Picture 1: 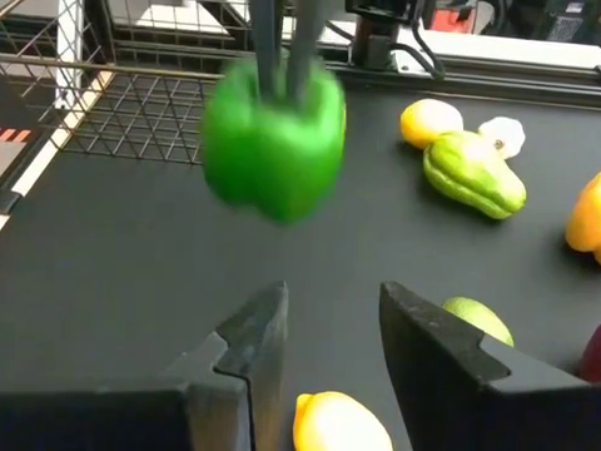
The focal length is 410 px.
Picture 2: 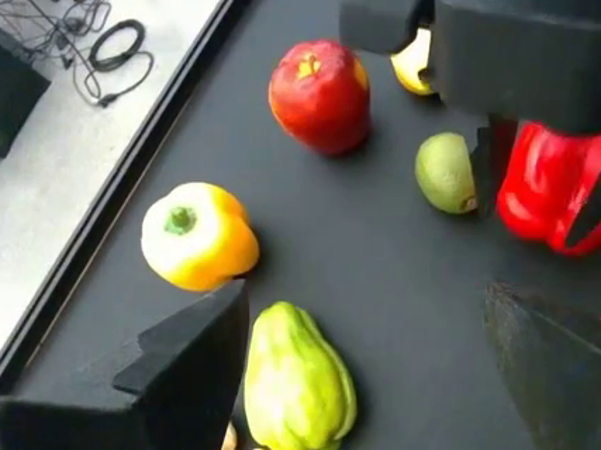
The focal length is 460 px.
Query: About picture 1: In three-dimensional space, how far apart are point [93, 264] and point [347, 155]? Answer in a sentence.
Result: The vector from point [93, 264] to point [347, 155] has a length of 27.6 cm.
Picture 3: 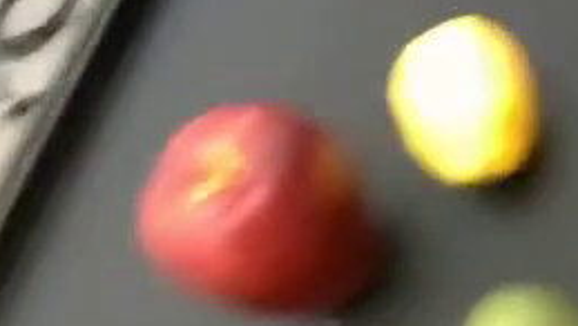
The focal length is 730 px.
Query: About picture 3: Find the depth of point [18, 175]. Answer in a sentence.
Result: The photo places point [18, 175] at a depth of 43.4 cm.
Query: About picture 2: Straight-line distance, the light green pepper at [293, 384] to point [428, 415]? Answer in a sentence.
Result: Measured in 3D, the distance from the light green pepper at [293, 384] to point [428, 415] is 9.1 cm.
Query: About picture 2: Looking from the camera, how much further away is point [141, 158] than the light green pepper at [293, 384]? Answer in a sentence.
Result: Point [141, 158] is more remote from the camera than the light green pepper at [293, 384] by 20.1 cm.
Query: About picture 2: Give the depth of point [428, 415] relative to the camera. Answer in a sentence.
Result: Point [428, 415] is at a depth of 28.7 cm.
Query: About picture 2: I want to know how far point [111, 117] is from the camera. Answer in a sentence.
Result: The photo places point [111, 117] at a depth of 198.4 cm.
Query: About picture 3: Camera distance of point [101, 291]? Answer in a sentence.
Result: The z-distance from the camera to point [101, 291] is 38.4 cm.
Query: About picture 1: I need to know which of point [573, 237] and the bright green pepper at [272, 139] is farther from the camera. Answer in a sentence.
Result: In terms of distance to the camera, between point [573, 237] and the bright green pepper at [272, 139] the larger belongs to point [573, 237].
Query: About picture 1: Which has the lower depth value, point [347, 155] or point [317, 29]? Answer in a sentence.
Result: Point [347, 155] and point [317, 29] differ in depth, and the closer of them is point [317, 29].
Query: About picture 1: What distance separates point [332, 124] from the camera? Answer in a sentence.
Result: Looking through the camera, point [332, 124] is about 19.1 cm away.
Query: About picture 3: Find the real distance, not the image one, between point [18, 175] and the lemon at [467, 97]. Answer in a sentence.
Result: The straight-line distance between point [18, 175] and the lemon at [467, 97] is 27.2 cm.
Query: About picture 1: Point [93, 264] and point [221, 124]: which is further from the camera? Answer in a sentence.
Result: As for point [93, 264] and point [221, 124], the farther away is point [93, 264].
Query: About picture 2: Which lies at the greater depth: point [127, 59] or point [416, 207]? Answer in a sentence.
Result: Between point [127, 59] and point [416, 207], the one lying at greater depth is point [127, 59].
